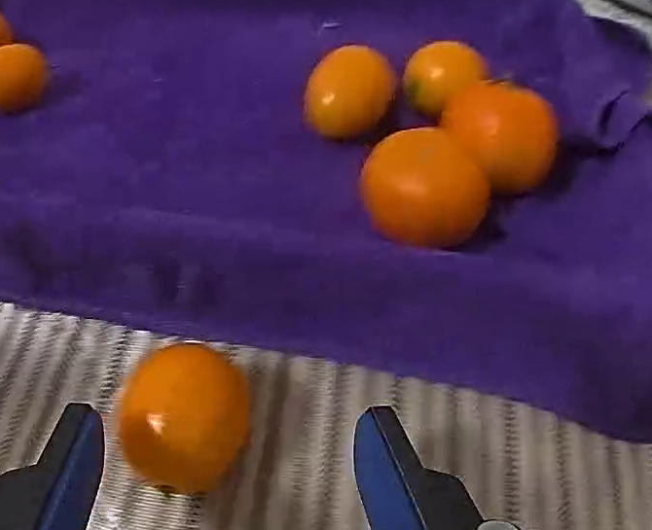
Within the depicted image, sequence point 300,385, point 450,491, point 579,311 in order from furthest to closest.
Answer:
1. point 300,385
2. point 579,311
3. point 450,491

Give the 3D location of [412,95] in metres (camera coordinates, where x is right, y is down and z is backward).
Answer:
(0.035, -0.065, -0.226)

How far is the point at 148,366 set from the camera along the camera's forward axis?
0.434ft

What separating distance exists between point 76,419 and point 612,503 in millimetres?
133

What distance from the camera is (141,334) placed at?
16.7 cm

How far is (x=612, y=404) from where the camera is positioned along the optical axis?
0.15 metres

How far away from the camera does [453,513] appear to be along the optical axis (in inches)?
3.36

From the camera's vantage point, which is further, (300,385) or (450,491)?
(300,385)

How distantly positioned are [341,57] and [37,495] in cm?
18.1

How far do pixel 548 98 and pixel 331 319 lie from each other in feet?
0.48

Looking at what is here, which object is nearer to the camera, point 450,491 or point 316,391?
point 450,491

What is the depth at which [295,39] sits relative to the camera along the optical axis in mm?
275

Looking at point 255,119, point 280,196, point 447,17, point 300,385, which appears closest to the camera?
point 300,385

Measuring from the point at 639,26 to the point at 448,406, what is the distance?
0.26m

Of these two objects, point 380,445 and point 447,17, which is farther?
point 447,17

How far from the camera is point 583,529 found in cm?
13.4

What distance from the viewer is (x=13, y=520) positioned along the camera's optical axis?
2.86 inches

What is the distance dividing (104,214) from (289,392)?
0.07 metres

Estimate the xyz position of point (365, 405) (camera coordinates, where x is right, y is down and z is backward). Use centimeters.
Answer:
(1.1, 3.7, -15.7)

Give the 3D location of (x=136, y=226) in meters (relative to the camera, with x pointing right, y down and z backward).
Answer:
(-0.047, -0.010, -0.144)

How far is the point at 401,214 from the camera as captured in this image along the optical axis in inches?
6.90

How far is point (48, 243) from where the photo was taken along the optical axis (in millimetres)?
150

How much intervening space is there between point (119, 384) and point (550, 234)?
143 mm
